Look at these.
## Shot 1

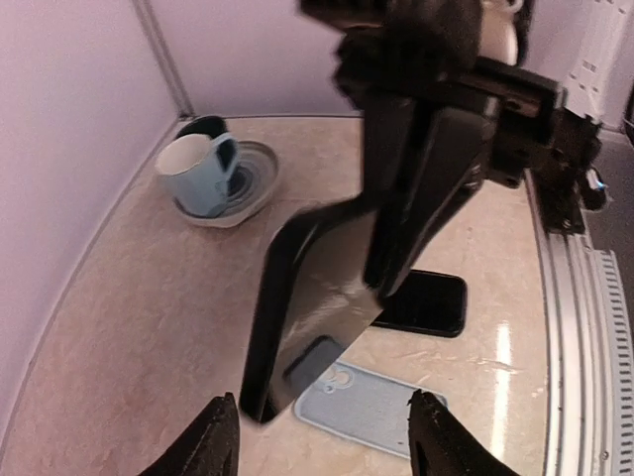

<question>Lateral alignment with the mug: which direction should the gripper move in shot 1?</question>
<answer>left</answer>
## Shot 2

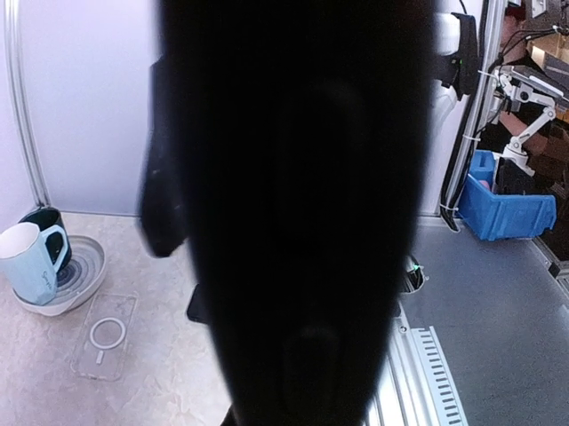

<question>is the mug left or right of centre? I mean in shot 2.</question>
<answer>left</answer>
